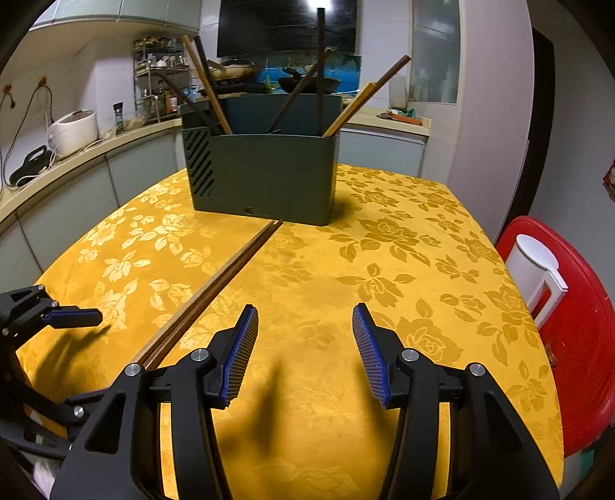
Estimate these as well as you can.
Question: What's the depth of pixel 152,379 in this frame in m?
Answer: 0.066 m

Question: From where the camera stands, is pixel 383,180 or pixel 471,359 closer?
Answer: pixel 471,359

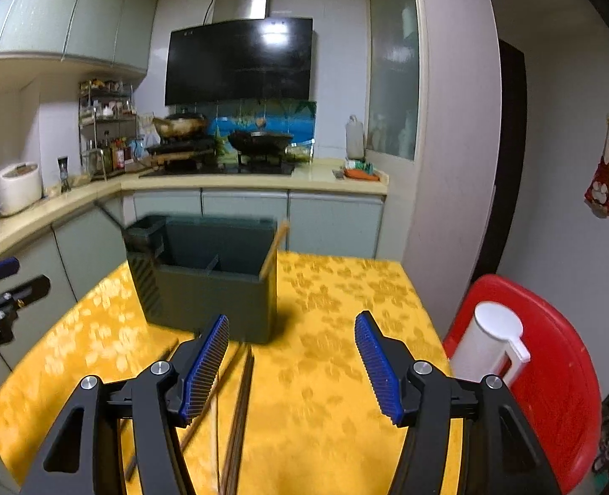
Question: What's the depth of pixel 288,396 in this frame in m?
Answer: 0.271 m

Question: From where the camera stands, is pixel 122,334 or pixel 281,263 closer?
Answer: pixel 122,334

